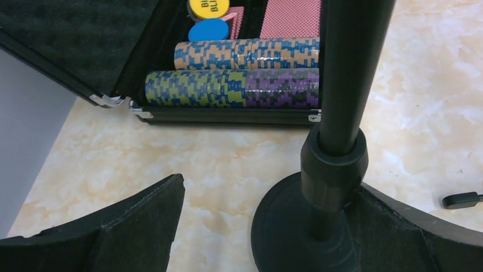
Q: How far away is the round-based stand at pixel (332,186) from the hand's fingertips? A rough figure will do.
A: approx 60 mm
